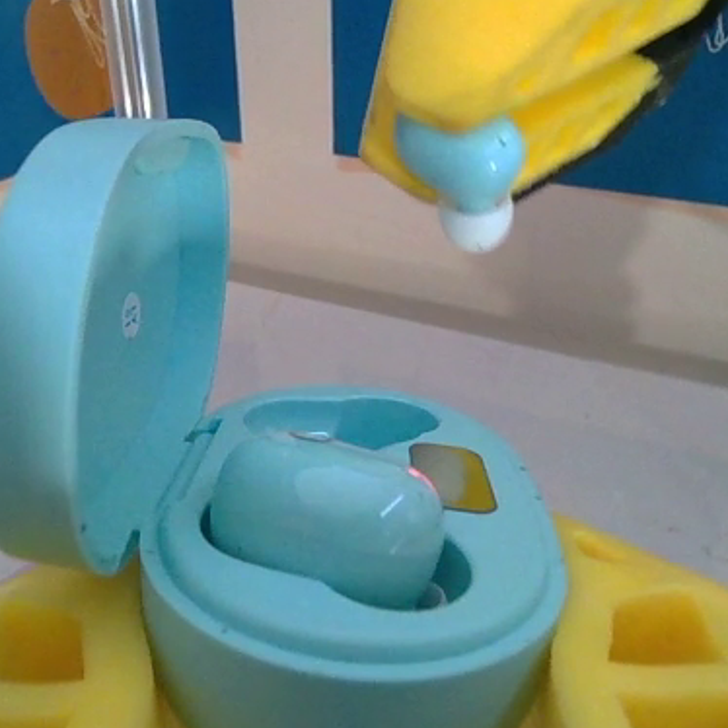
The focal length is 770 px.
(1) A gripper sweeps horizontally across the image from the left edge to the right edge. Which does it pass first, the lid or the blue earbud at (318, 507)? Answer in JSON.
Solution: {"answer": "the lid"}
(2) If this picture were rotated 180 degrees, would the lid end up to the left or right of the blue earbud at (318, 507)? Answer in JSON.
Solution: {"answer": "right"}
